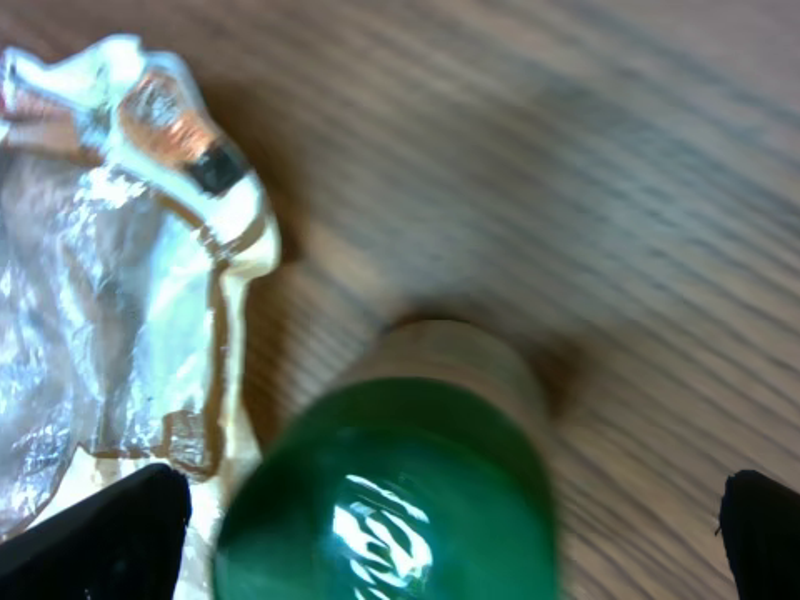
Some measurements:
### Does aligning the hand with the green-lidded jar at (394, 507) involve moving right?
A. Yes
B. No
B.

